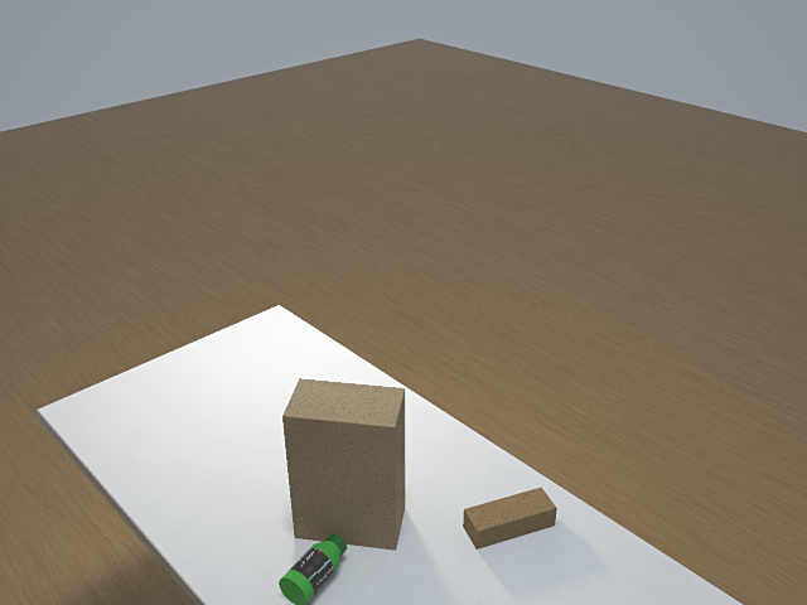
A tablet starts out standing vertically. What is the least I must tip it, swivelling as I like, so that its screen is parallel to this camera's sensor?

31 deg.

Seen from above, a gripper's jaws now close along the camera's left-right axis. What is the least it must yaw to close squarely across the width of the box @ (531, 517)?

69 deg.

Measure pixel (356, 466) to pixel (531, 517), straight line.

10.5 inches.

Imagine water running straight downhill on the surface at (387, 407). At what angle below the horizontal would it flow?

0 deg.

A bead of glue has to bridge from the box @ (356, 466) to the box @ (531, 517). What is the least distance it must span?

3.4 inches.

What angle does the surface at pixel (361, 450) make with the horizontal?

90 deg.

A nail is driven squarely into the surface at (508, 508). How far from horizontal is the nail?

90 deg.

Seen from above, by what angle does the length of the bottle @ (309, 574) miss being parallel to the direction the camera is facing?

33 deg.

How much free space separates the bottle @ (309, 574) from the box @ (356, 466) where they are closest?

0.5 inches.

